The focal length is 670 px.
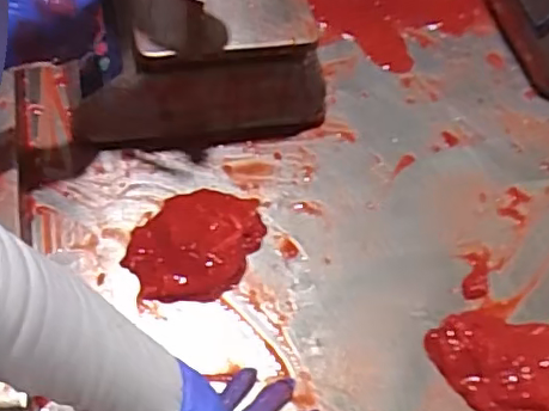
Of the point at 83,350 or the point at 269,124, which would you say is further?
the point at 269,124

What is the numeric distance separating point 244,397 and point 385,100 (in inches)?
16.37

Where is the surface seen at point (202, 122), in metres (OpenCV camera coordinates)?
(-0.081, -0.091, 0.745)

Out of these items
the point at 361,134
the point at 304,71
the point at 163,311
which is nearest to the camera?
the point at 163,311

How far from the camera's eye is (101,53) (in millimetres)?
730

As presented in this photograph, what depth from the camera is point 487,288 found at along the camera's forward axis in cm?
71.6

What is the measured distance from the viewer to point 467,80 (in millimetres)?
879

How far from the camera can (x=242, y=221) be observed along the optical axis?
2.259 feet

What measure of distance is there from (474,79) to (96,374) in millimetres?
659

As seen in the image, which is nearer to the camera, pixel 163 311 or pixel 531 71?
pixel 163 311

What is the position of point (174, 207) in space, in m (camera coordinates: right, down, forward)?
(-0.107, 0.002, 0.700)

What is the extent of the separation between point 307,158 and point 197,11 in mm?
228

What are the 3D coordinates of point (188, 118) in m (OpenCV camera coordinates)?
(-0.096, -0.094, 0.736)

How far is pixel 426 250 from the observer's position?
2.374 ft

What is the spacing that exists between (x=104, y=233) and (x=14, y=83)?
21.0 centimetres

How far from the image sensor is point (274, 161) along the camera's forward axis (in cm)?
76.7

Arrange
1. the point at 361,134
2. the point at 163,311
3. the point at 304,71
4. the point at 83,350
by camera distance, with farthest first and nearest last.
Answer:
1. the point at 361,134
2. the point at 304,71
3. the point at 163,311
4. the point at 83,350

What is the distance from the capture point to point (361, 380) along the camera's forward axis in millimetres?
637

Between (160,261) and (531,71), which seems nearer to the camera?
(160,261)

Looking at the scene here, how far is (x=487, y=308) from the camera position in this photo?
2.302ft

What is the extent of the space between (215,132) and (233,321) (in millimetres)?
228

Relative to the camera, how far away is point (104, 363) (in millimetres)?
391

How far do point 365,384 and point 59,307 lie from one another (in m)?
0.354
